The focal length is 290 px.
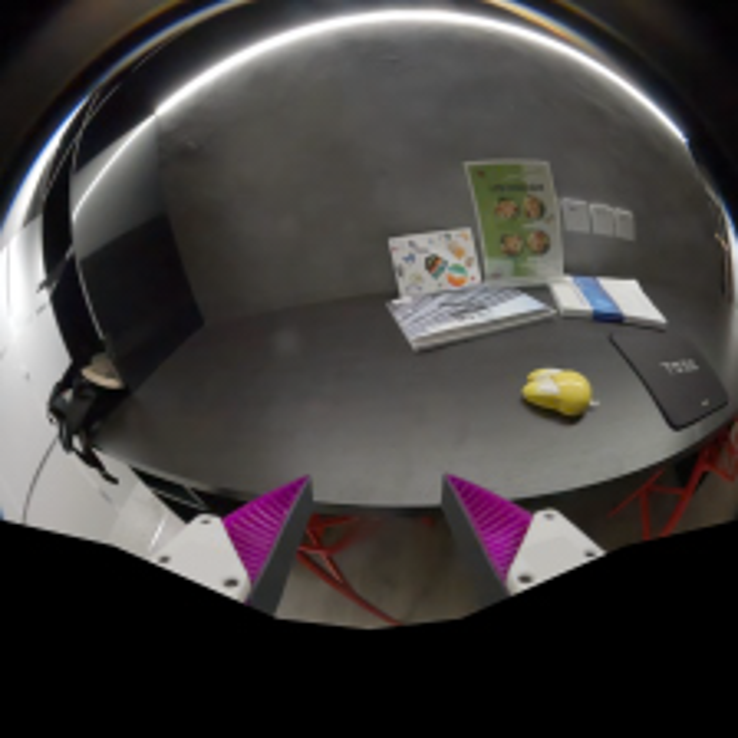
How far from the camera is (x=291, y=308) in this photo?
815mm

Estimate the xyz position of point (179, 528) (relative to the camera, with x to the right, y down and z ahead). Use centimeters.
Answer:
(-131.8, 111.5, 141.5)

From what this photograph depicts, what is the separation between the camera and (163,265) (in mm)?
709

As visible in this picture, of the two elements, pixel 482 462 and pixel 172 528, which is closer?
pixel 482 462

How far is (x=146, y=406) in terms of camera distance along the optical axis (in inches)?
20.16

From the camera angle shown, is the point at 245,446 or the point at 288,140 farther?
the point at 288,140

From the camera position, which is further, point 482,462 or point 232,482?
point 232,482

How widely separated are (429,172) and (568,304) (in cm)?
44.1

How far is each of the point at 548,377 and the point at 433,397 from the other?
0.156 meters

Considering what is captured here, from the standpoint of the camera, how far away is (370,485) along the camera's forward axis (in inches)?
11.00

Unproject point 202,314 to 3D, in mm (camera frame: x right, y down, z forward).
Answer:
(-596, -191, 894)

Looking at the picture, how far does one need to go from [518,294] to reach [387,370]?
371 millimetres

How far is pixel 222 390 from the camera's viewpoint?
50.3cm

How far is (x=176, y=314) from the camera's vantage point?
0.782 m

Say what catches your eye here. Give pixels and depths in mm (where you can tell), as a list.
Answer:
- black mouse mat (673,380)
- open booklet (462,308): 561 mm
- yellow mouse (558,393): 287 mm
- dark grey desk (331,380): 455 mm

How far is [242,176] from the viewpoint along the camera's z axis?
0.617m

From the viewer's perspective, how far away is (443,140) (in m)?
0.512

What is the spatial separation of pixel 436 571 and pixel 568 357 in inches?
41.85
